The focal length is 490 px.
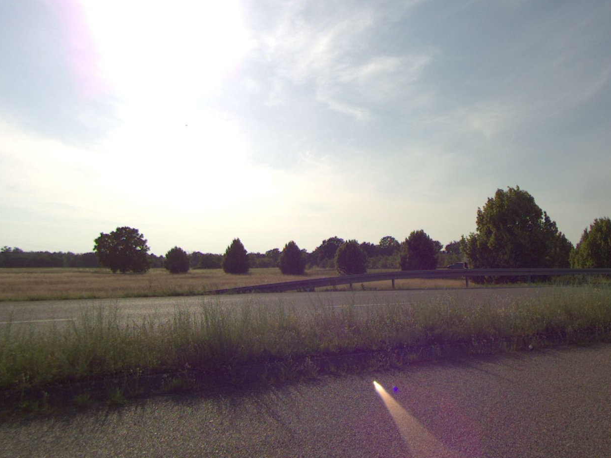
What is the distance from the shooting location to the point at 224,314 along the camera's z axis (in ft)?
21.0

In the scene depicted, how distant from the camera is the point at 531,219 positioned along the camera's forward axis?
28.7 metres

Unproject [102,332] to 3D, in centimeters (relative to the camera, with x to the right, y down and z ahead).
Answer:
(-248, 122, 594)

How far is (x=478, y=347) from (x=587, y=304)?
4.20m

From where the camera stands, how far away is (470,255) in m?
29.4

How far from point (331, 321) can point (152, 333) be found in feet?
8.14

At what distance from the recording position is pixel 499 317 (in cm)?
822

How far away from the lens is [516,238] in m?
26.5

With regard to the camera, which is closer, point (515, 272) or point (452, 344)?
point (452, 344)

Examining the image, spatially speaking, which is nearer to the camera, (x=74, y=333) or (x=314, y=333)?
(x=74, y=333)

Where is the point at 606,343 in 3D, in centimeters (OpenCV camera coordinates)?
(490, 178, 780)

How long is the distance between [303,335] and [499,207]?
24427 millimetres

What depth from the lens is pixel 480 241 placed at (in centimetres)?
2850

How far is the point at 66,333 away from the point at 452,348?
16.3ft

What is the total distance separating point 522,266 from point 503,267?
123 cm

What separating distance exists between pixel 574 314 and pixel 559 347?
194cm

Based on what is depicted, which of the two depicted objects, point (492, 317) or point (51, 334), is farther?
point (492, 317)

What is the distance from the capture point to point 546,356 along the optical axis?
22.2 feet

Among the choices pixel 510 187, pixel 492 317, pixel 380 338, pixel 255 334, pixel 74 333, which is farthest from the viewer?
pixel 510 187

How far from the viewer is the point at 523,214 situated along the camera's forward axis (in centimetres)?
2885

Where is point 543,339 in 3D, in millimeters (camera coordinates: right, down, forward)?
(3858, 1718, 7779)

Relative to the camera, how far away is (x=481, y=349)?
277 inches

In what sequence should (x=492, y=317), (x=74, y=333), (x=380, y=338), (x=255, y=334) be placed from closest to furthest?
(x=74, y=333) < (x=255, y=334) < (x=380, y=338) < (x=492, y=317)
